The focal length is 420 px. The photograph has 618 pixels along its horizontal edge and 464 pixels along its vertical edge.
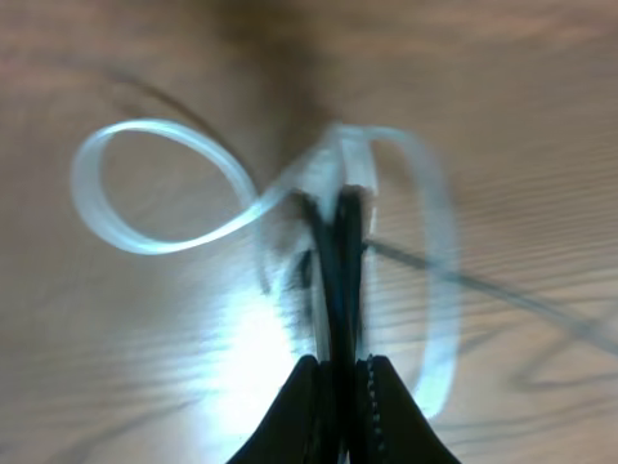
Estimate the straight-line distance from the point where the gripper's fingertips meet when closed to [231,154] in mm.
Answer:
160

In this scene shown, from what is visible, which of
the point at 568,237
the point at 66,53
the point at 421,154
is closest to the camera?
the point at 66,53

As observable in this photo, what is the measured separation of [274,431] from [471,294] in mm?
231

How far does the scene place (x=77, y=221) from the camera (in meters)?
0.226

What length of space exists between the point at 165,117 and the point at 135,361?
13.7 centimetres

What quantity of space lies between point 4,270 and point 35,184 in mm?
48

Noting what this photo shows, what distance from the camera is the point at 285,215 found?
238 millimetres

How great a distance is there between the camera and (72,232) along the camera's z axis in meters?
0.226

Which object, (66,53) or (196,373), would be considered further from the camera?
(196,373)

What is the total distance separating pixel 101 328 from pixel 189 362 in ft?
0.170

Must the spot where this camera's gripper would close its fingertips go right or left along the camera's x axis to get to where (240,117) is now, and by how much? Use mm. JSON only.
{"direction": "left", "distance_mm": 43}

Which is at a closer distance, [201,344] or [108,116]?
[108,116]

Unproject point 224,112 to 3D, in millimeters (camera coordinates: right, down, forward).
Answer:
(-43, -62, 222)

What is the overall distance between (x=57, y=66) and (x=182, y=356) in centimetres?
16.3

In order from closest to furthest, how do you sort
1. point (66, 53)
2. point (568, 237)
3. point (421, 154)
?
point (66, 53) < point (421, 154) < point (568, 237)

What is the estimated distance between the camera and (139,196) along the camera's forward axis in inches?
8.92

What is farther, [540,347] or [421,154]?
[540,347]

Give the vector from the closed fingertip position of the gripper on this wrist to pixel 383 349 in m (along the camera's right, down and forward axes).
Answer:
(0.040, 0.042, 0.170)

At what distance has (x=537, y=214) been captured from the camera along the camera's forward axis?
0.258 metres

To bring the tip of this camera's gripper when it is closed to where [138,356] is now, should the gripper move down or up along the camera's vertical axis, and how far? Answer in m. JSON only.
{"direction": "down", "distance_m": 0.037}

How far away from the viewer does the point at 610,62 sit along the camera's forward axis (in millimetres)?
242

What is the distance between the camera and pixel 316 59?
222 millimetres

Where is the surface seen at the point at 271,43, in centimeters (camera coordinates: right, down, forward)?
(-1.9, -9.7, 21.8)

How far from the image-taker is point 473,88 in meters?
0.235

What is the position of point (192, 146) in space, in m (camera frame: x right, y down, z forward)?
(-0.060, -0.045, 0.224)

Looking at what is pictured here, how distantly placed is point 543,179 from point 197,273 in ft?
0.719

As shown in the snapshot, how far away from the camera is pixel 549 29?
233 millimetres
